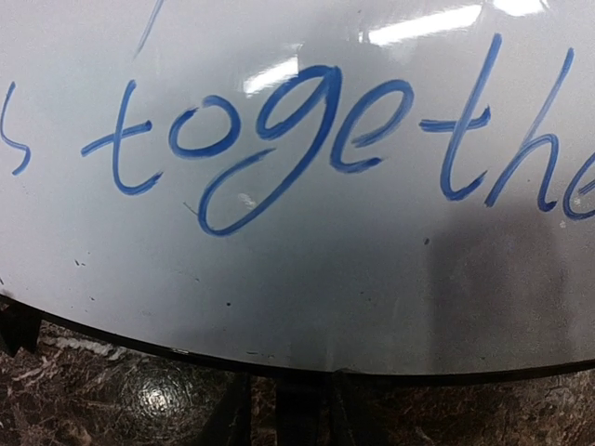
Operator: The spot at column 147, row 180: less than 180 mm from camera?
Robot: Yes.
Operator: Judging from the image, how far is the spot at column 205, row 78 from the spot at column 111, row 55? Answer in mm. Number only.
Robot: 28
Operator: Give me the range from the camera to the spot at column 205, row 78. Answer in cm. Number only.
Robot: 6.1
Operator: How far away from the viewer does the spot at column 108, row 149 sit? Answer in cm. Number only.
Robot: 7.2
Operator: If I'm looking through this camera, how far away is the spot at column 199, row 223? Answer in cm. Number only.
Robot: 7.6
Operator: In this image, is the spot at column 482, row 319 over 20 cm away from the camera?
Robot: No.
